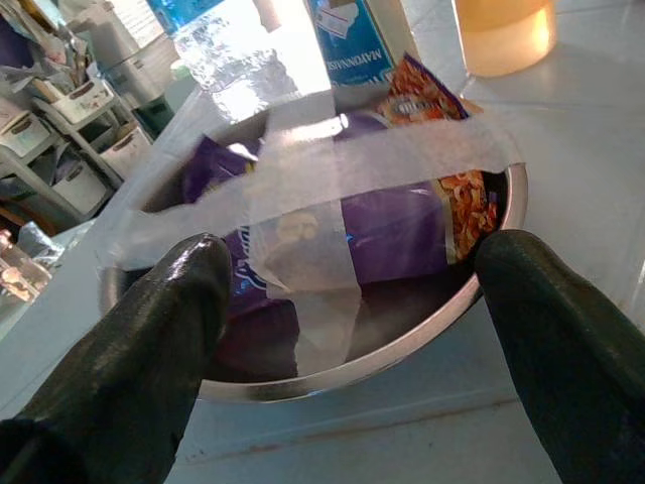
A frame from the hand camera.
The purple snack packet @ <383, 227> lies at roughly 12.1 cm from the camera.
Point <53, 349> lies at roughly 23.1 cm from the camera.
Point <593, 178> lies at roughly 15.2 cm from the camera.
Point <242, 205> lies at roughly 14.0 cm from the camera.
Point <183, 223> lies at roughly 15.1 cm from the camera.
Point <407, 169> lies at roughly 12.6 cm from the camera.
